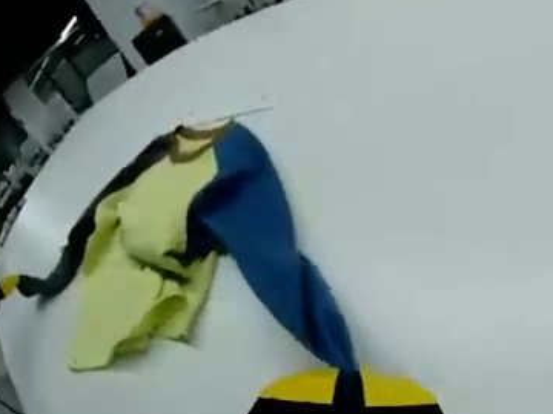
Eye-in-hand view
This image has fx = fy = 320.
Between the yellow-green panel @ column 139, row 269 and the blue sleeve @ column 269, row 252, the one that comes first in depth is the blue sleeve.
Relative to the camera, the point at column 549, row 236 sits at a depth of 5.8 in.
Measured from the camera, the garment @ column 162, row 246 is 11.7 in away.
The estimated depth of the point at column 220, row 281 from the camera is 10.6 in.
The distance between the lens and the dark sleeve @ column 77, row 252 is 18.5 in.
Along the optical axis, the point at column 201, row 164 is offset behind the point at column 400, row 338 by 9.3 in.
